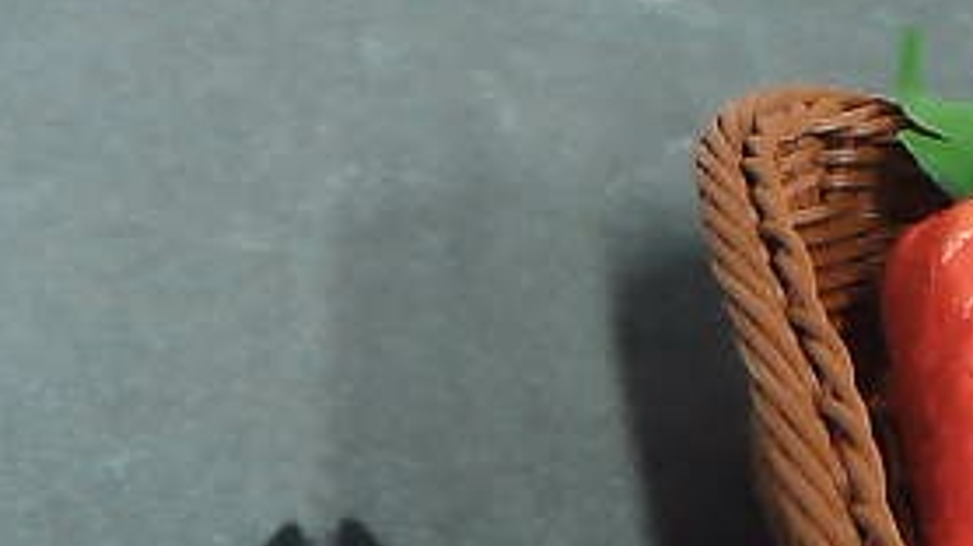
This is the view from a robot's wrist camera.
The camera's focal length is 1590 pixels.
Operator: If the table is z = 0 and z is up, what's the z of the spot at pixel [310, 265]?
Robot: 0.000 m
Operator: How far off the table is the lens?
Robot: 0.213 m
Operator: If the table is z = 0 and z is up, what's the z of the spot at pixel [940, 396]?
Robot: 0.052 m
